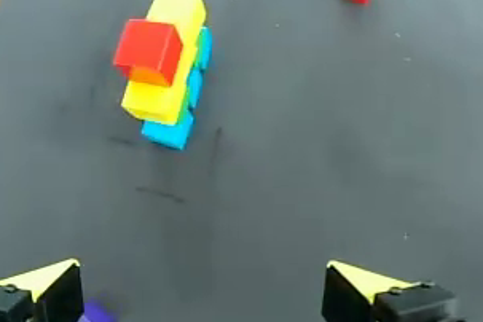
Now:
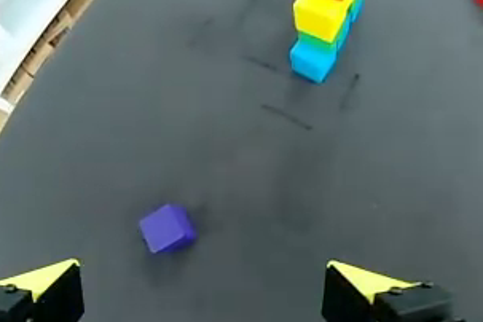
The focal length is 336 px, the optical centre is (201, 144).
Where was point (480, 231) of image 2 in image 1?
[382, 248]
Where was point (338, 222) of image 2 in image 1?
[233, 280]
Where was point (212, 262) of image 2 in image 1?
out of view
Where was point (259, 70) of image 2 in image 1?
[121, 149]
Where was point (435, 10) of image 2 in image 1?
[296, 24]
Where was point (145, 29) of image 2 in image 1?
[9, 124]
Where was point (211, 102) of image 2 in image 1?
[86, 193]
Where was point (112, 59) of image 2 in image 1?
out of view
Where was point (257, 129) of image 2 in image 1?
[134, 212]
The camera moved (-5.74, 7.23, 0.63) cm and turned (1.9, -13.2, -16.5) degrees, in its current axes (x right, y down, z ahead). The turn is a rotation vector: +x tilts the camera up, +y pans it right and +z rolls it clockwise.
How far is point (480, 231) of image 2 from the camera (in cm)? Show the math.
Match in image 1: (382, 248)
Lens distortion: too large to triangulate
Depth ≈ 19.9 cm
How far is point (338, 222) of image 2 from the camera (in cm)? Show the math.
Match in image 1: (233, 280)
Lens distortion: too large to triangulate
Depth ≈ 24.4 cm
